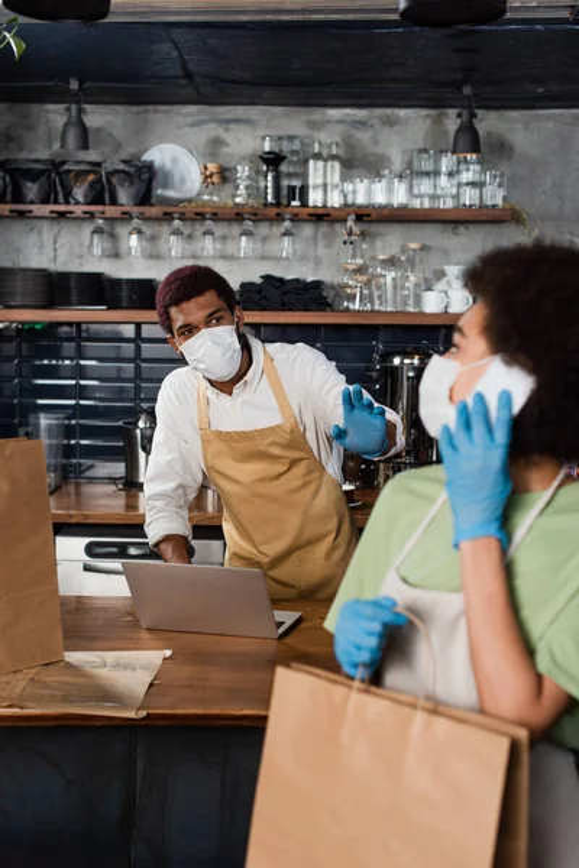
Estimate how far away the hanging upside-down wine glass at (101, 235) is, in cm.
549.6
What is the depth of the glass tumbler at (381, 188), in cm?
539.5
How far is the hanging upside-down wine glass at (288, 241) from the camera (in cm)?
551.2
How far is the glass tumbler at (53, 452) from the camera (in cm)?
541.0
